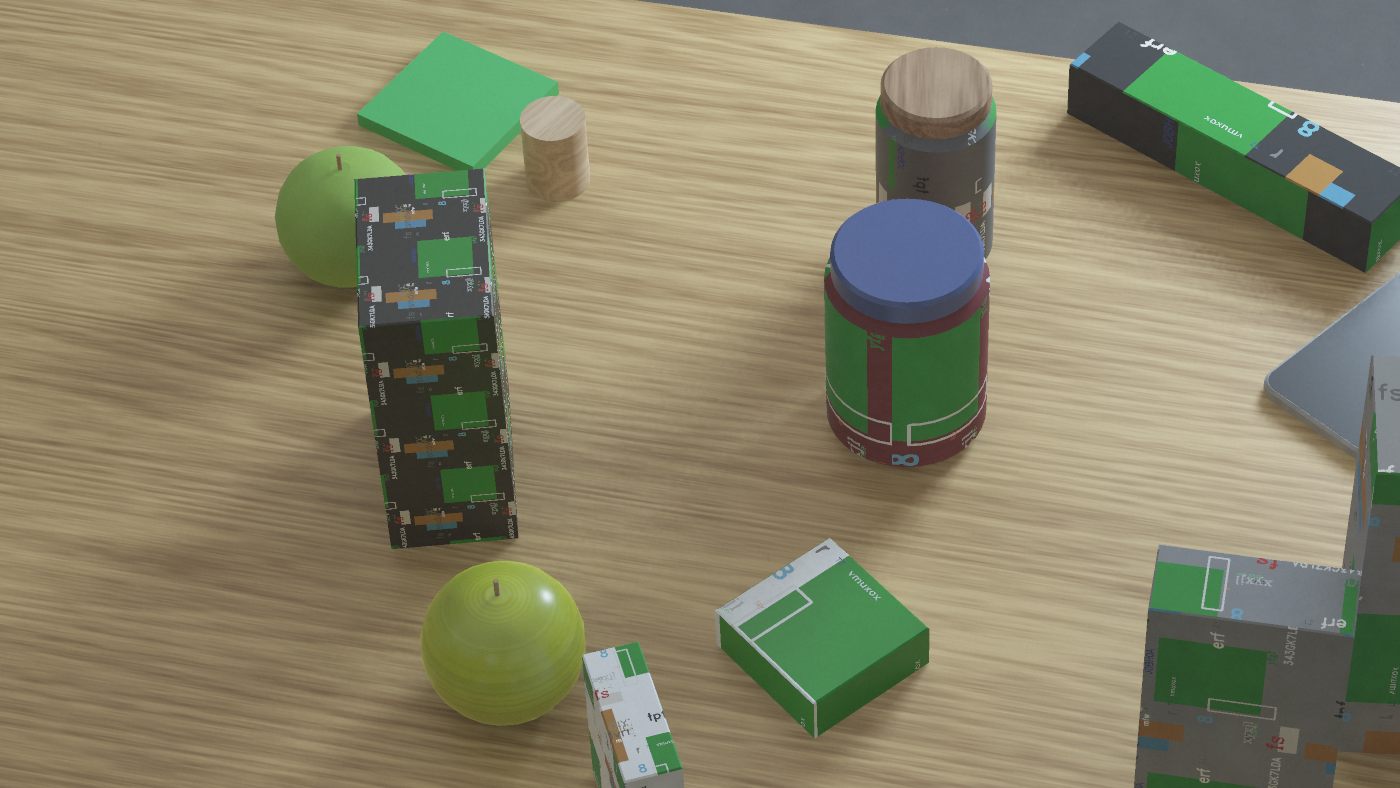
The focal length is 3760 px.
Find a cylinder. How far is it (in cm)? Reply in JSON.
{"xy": [555, 148], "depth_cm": 202.9}
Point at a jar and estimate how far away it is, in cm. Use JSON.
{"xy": [906, 333], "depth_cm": 184.0}
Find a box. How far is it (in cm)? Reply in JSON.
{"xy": [1238, 145], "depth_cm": 201.4}
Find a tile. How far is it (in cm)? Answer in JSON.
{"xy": [455, 103], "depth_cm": 210.2}
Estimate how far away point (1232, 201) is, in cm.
203.8
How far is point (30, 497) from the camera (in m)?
1.927
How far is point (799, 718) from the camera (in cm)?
180.5
